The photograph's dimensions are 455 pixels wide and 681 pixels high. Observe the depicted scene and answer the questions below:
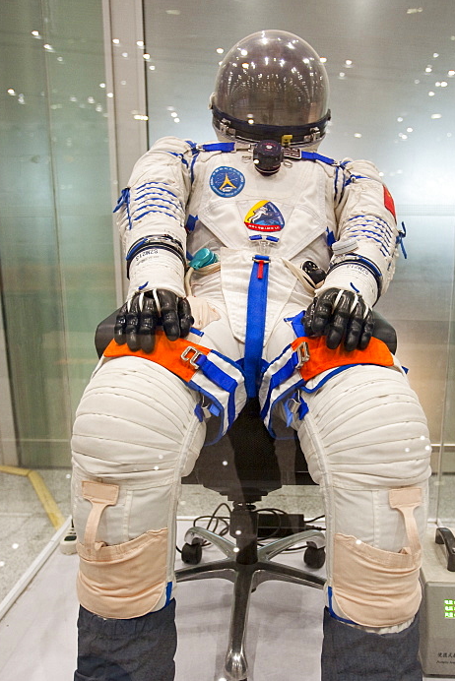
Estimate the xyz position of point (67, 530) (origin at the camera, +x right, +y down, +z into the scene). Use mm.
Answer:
(-468, 560, 1768)

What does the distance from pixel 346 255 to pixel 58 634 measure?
1.01 meters

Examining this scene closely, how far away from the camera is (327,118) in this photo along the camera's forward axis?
1.35m

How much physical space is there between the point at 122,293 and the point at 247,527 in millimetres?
1060

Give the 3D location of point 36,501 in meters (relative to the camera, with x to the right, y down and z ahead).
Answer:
(-0.63, 0.54, 2.02)

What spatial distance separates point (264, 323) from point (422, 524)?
1.43ft

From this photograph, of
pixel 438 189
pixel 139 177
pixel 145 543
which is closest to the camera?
pixel 145 543

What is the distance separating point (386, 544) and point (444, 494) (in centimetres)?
116

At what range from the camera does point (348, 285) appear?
1095 mm

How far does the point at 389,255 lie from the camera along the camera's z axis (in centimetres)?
124

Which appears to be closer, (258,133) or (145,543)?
(145,543)

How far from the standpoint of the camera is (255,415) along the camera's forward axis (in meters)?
1.16

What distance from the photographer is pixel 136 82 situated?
1.93 metres

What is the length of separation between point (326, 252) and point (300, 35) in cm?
76

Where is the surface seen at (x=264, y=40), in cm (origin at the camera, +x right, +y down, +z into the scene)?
(8, -61, 129)

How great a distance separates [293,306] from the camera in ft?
3.74

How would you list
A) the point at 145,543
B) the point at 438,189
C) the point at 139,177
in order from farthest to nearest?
the point at 438,189
the point at 139,177
the point at 145,543

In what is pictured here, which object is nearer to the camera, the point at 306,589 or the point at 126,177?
the point at 306,589

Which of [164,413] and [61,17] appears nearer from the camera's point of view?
[164,413]

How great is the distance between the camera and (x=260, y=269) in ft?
3.77

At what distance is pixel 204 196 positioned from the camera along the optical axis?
1.29 m

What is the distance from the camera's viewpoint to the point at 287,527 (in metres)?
1.54

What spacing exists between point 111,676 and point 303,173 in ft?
3.27
